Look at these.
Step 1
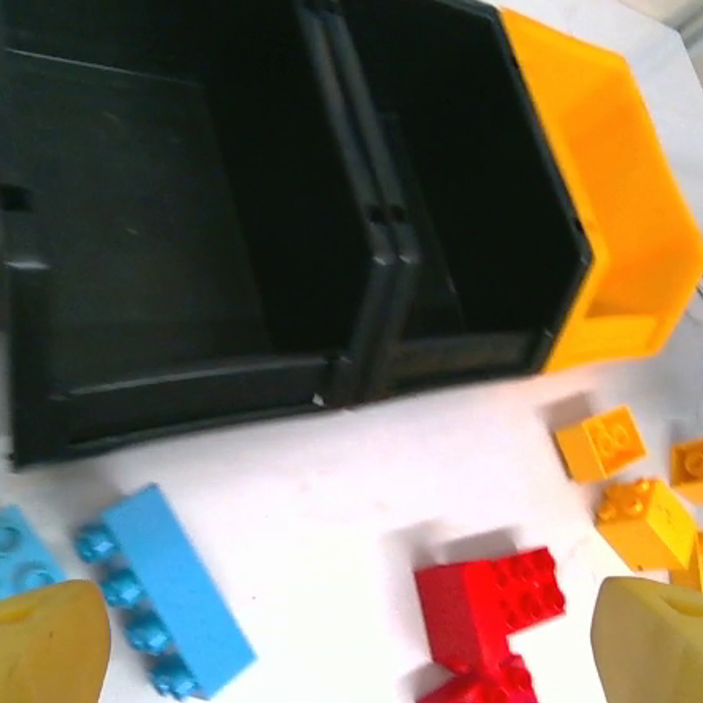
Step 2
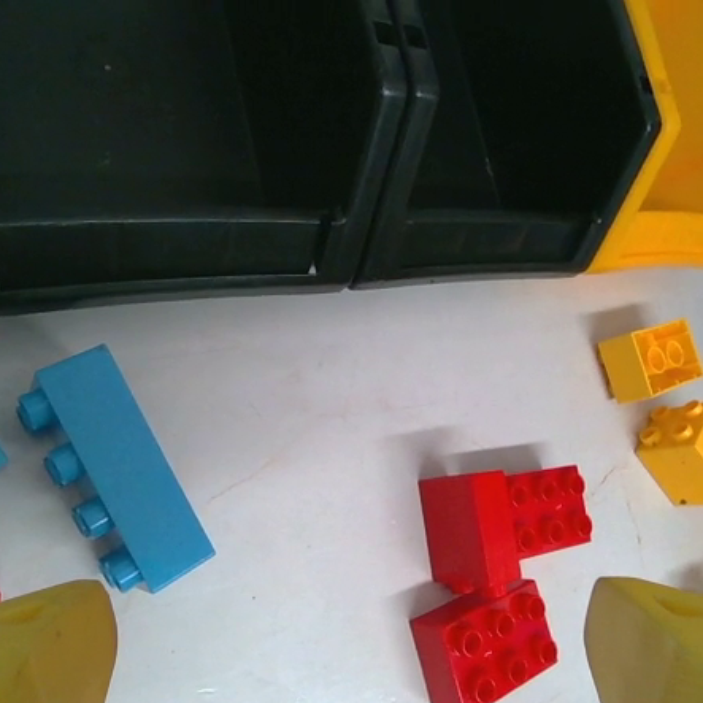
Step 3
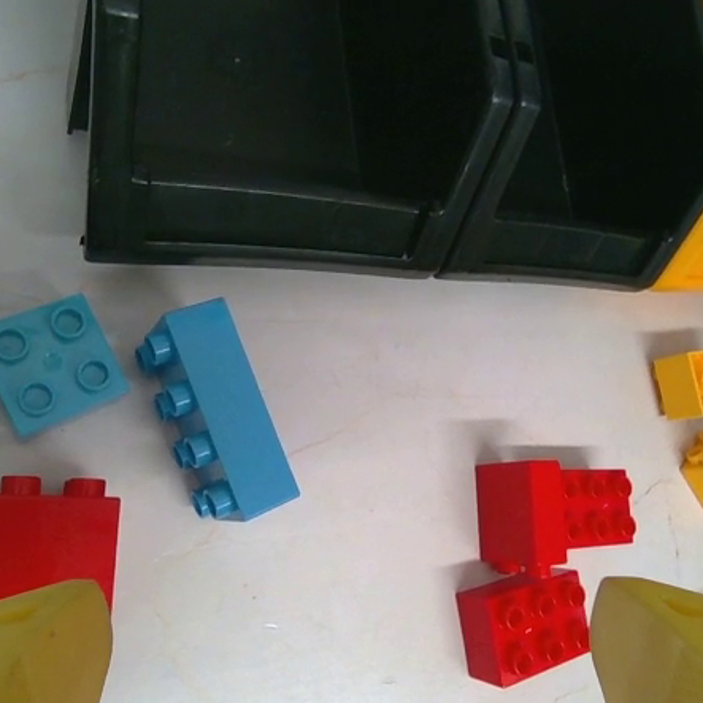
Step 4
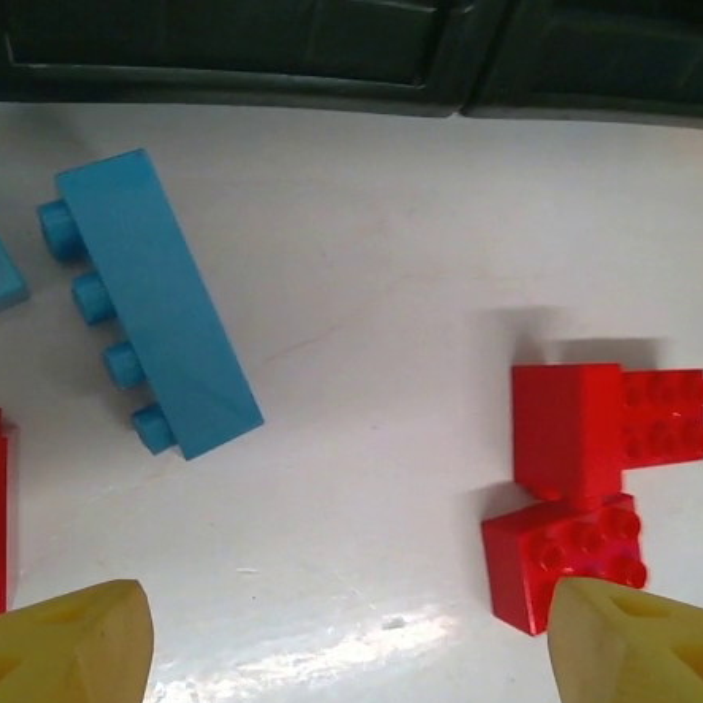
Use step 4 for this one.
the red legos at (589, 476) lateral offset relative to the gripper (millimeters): 69 to the right
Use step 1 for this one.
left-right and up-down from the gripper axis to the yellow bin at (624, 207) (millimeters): 171 to the right, 3 up
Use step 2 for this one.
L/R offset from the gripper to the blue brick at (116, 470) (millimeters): 58 to the left
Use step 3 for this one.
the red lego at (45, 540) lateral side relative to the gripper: left
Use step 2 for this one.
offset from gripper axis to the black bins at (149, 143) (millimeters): 68 to the left, 53 up
